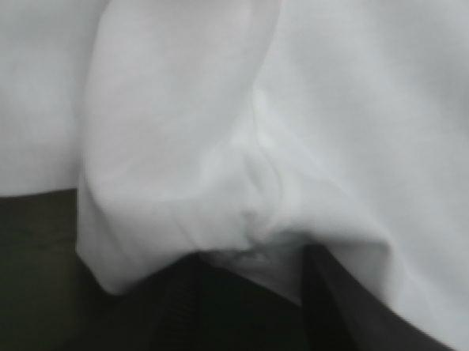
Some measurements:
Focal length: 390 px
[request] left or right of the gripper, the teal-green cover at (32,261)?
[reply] left
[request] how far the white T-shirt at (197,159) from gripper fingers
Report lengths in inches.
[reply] about 1.6 inches
